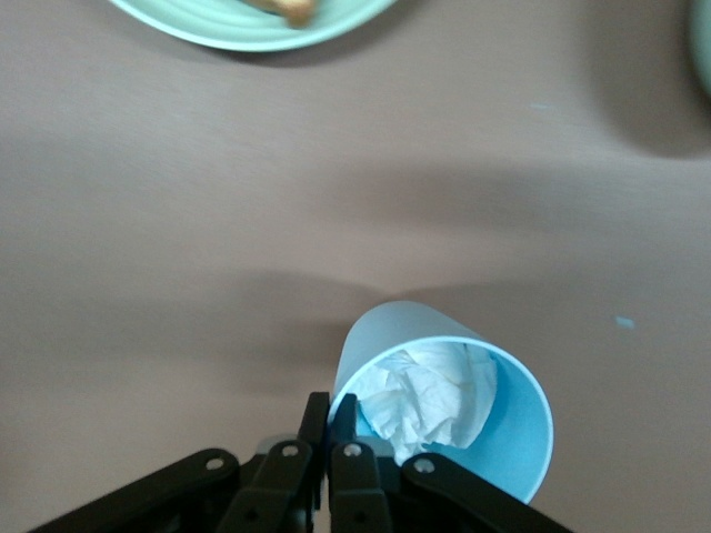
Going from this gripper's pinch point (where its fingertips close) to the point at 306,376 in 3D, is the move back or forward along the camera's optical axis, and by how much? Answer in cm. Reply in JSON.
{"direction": "forward", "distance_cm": 9.2}

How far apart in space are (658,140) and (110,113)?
28.5 centimetres

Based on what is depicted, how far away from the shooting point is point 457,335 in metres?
0.154

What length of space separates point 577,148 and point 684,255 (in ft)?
0.298

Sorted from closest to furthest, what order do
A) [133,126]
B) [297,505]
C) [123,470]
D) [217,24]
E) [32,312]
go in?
[297,505] < [217,24] < [133,126] < [32,312] < [123,470]

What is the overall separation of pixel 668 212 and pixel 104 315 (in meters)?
0.322

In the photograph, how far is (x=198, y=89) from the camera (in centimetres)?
21.6

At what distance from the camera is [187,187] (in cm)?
22.8

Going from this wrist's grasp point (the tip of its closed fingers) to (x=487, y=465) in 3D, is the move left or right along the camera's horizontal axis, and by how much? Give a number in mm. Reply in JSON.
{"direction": "right", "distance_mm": 63}

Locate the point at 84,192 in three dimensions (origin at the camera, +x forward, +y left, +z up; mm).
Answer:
(228, 146, 42)

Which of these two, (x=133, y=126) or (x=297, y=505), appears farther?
(x=133, y=126)

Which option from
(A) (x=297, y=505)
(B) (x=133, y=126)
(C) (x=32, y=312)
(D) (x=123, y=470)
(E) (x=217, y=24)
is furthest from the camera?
(D) (x=123, y=470)

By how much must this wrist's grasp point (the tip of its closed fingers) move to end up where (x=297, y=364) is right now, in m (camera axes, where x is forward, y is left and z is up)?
(0.090, 0.026, 0.007)

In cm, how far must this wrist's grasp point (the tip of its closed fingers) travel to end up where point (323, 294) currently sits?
9.4

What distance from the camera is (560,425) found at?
0.881 ft

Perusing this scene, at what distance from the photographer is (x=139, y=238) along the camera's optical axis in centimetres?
23.5

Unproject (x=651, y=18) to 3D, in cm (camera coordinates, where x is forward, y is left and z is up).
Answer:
(21.0, -14.4, 12.4)

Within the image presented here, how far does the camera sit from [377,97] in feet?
0.716

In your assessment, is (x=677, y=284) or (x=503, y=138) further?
(x=677, y=284)

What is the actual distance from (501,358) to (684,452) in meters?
0.196

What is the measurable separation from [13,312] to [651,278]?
1.200 feet

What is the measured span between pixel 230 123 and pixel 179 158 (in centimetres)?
3.3

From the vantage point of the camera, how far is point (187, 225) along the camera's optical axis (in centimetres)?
23.3

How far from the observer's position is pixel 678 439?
272 millimetres

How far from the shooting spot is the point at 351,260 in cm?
24.0

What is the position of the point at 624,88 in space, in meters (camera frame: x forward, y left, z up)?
(0.218, -0.136, 0.094)

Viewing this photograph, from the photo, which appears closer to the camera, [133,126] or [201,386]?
[133,126]
